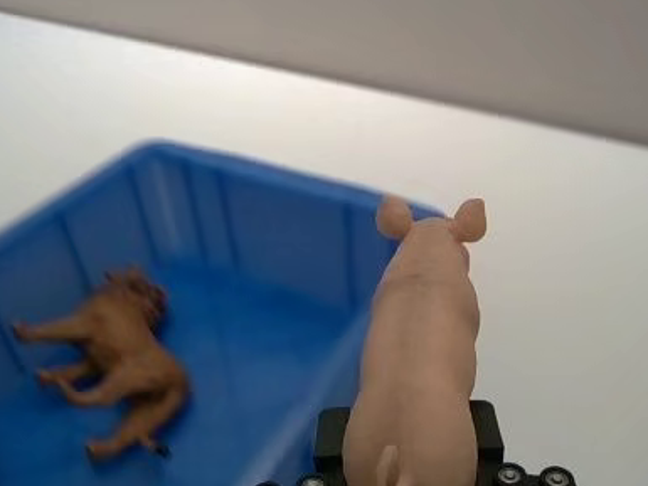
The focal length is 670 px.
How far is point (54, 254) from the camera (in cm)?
30.8
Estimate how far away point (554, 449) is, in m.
0.285
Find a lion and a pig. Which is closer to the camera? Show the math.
Lion: at (122, 359), depth ≈ 28.8 cm
Pig: at (414, 352), depth ≈ 15.8 cm
Compare the depths: 15.8 < 28.8
Answer: pig
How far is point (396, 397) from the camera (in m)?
0.151
